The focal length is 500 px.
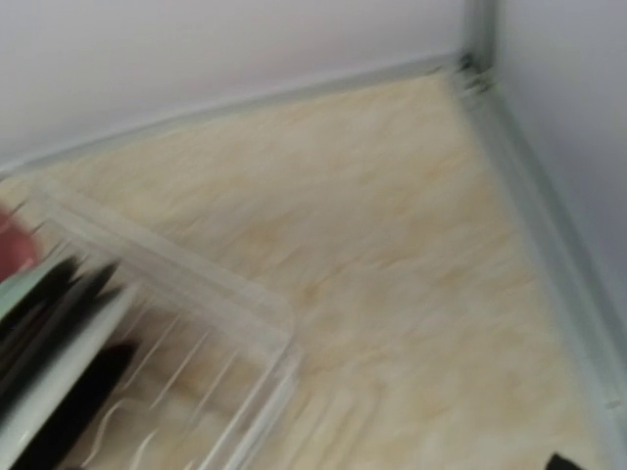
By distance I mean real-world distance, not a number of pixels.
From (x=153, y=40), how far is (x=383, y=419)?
1.392 feet

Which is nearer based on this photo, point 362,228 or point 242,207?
point 362,228

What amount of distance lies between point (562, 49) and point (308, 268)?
28.6cm

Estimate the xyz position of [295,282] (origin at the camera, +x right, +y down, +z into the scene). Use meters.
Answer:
(-0.011, 0.039, 0.411)

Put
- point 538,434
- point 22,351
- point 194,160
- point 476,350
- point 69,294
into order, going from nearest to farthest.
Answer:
point 22,351, point 69,294, point 538,434, point 476,350, point 194,160

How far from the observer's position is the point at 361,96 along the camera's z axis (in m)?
0.522

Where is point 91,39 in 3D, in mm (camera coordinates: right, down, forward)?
(-225, -203, 473)

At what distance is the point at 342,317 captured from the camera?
1.268 ft

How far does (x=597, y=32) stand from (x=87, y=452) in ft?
1.656

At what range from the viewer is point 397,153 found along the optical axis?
0.470 m

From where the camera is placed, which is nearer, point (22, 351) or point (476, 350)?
point (22, 351)

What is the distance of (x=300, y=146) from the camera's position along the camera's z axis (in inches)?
19.52

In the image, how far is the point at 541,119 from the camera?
17.86 inches

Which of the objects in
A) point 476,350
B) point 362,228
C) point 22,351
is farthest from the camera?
point 362,228

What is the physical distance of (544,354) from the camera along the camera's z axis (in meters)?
0.340

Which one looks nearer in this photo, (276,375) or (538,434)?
(538,434)

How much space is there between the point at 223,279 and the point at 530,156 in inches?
12.10

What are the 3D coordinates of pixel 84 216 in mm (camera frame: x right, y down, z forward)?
(-234, -19, 497)

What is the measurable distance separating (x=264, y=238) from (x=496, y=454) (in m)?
0.257

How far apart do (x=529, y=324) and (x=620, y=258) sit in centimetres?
9.6

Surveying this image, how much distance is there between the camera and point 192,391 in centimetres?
37.3

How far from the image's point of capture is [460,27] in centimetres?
53.5

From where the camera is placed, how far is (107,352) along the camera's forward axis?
0.968ft
